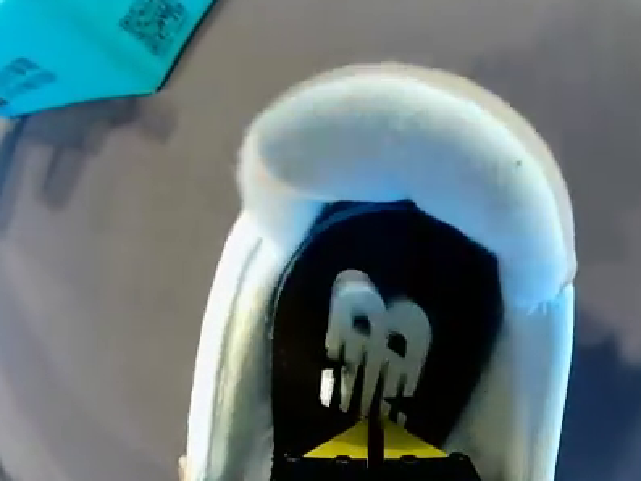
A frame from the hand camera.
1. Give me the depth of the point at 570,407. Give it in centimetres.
Somewhere near 11.4 centimetres.
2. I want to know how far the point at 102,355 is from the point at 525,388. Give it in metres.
0.236 metres or so.
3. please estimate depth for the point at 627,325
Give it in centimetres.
About 11.2 centimetres from the camera.
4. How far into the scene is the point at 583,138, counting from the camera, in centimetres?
Close to 13.0 centimetres.
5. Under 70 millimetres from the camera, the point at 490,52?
No.
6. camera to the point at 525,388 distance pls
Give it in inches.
It's 2.1 inches away.
